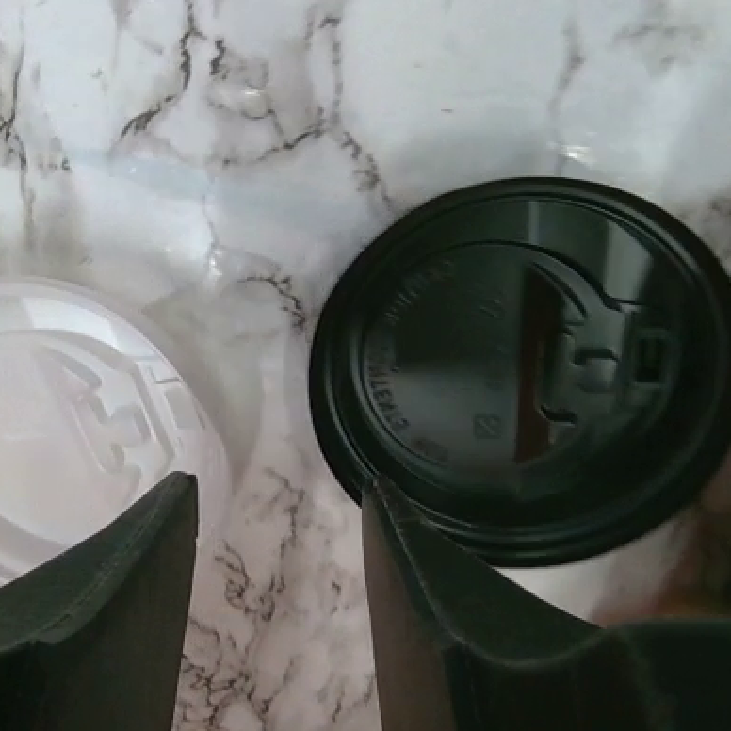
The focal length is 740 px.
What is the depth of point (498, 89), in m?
0.152
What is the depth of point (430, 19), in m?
0.147
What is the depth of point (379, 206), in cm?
16.4
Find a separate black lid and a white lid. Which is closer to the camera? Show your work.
Separate black lid: pixel (534, 351), depth ≈ 16.8 cm
White lid: pixel (23, 406), depth ≈ 19.1 cm
Compare the depths: 16.8 < 19.1
Answer: separate black lid
